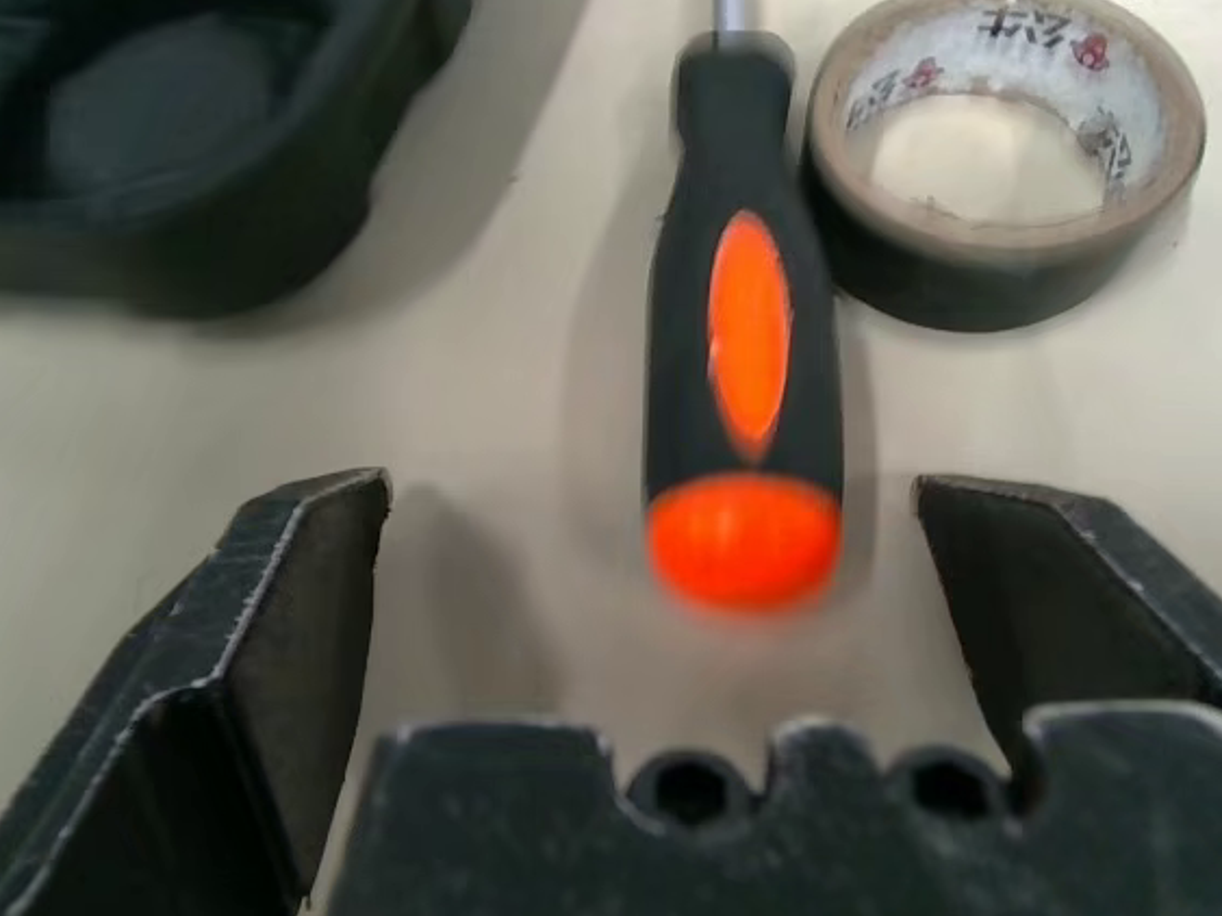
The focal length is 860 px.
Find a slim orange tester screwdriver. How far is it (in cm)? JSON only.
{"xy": [743, 411], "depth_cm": 9.6}
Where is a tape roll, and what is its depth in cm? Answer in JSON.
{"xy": [1036, 42], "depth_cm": 12.0}
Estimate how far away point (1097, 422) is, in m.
0.112
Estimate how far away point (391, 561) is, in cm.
10.9
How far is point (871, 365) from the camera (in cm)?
11.8
